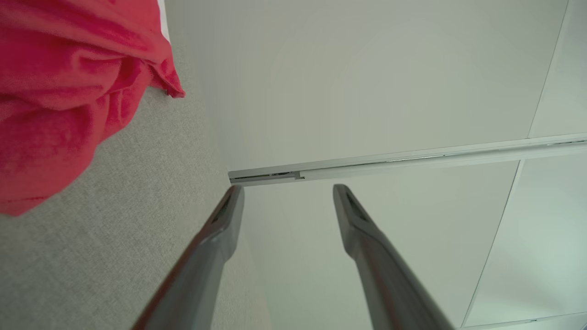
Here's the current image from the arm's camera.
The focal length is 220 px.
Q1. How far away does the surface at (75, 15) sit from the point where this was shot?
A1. 0.095 m

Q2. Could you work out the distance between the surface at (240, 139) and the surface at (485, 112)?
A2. 0.781 m

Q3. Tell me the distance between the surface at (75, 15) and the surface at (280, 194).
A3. 0.743 m

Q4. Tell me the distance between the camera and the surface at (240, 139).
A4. 0.725 m

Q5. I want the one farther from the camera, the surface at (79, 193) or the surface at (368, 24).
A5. the surface at (368, 24)

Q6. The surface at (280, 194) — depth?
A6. 0.822 m

